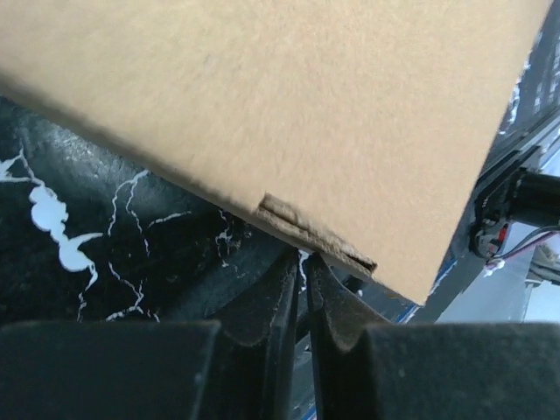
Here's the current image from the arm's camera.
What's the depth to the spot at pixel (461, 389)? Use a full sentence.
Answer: Seen from the camera, the spot at pixel (461, 389) lies at a depth of 3 cm.
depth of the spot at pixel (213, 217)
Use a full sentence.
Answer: The spot at pixel (213, 217) lies at roughly 15 cm from the camera.
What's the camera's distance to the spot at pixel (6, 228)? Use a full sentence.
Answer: From the viewpoint of this photo, the spot at pixel (6, 228) is 11 cm away.
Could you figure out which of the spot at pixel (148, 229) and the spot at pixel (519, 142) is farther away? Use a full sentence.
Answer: Given the spot at pixel (148, 229) and the spot at pixel (519, 142), the farther one from the lens is the spot at pixel (519, 142).
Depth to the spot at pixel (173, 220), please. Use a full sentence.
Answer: The camera's distance to the spot at pixel (173, 220) comes out to 14 cm.
